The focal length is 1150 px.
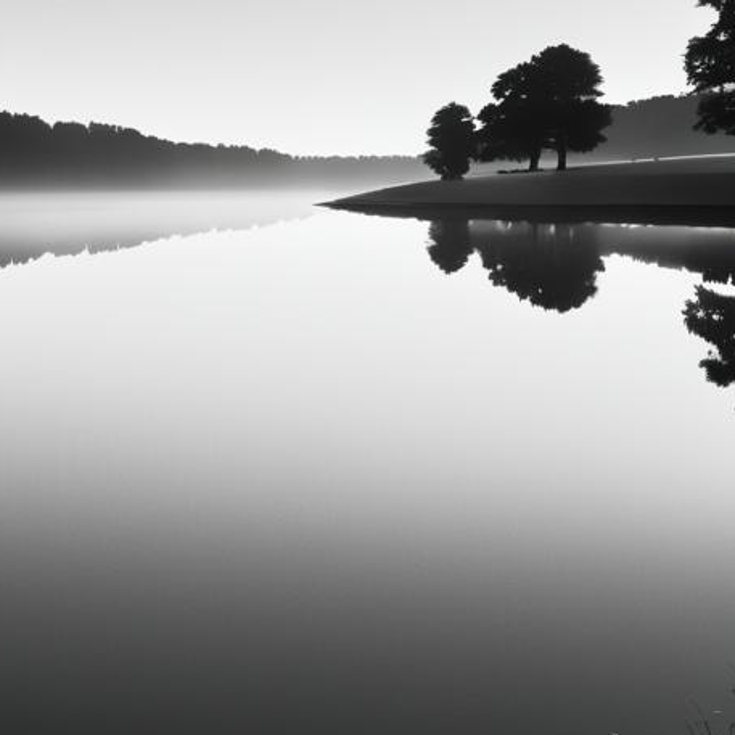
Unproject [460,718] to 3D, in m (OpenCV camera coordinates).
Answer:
(0.48, 1.83, 6.40)

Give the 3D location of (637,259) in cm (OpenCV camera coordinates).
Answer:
(901, -368, 3902)

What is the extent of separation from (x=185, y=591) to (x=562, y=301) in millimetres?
19172

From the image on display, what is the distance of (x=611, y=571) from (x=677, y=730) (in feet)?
8.30

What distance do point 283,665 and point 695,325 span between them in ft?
52.8

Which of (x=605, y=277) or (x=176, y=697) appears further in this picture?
(x=605, y=277)

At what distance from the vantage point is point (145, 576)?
28.6 ft

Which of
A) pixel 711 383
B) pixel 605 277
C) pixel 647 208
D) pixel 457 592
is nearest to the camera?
pixel 457 592

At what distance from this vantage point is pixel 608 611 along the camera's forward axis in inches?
315

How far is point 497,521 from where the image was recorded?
9.99 metres

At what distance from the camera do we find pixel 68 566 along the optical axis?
353 inches

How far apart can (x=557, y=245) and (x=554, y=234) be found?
935 cm

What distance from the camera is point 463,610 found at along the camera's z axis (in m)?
8.05

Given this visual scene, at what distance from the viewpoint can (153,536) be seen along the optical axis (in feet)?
31.6

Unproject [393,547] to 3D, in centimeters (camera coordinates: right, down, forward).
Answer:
(19, 140, 940)

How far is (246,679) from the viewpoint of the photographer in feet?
22.6

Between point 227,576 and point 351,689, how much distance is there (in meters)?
2.19

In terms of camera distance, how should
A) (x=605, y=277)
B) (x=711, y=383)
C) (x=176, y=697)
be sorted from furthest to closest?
(x=605, y=277) → (x=711, y=383) → (x=176, y=697)

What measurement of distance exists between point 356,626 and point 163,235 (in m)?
61.9

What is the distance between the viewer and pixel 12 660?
7156 millimetres

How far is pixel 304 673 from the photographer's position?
7000 millimetres
